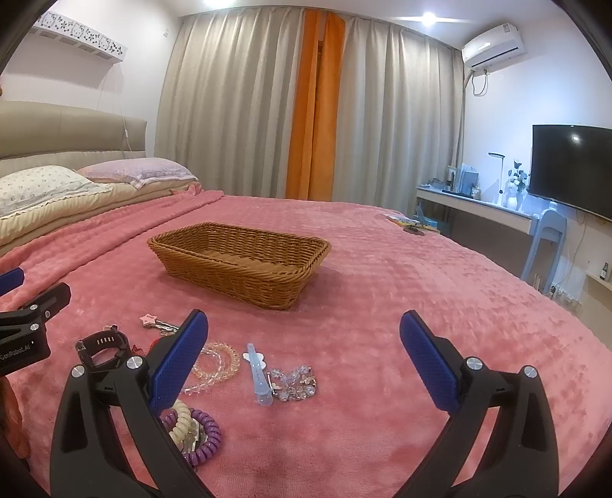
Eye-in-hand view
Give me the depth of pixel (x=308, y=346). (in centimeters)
~24.1 centimeters.
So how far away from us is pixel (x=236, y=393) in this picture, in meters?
~0.170 meters.
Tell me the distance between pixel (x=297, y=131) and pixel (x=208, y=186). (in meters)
~0.964 meters.
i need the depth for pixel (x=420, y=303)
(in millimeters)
~343 millimeters.
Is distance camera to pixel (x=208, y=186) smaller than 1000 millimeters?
No.
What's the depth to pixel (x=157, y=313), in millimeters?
~258 millimeters.
